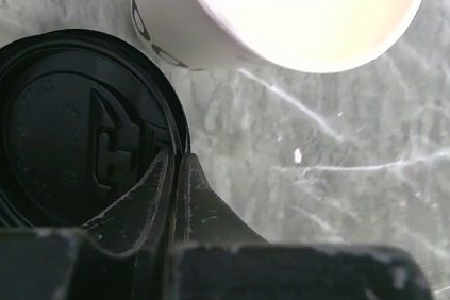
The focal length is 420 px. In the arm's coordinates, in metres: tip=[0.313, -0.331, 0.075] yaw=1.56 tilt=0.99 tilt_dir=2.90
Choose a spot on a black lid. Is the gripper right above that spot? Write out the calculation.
Black lid: pixel (67, 115)
Spot straight below the gripper: (145, 157)
Error right in the picture ≈ -0.039 m
Error up in the picture ≈ 0.019 m
Picture right, in the arm's axes = (cos(yaw), sin(yaw)) = (cos(1.56), sin(1.56)) = (0.011, 1.000)
Picture up, in the arm's axes = (-sin(yaw), cos(yaw)) = (-1.000, 0.011)
Move = error right × picture right + error up × picture up = -0.039 × (0.011, 1.000) + 0.019 × (-1.000, 0.011) = (-0.019, -0.039) m
Target = tip + move = (0.313, -0.331) + (-0.019, -0.039) = (0.294, -0.370) m
Length of the move = √((-0.019)² + (-0.039)²) = 0.043 m
Lined up (within 0.02 m)? 0.043 ≥ 0.02, so no
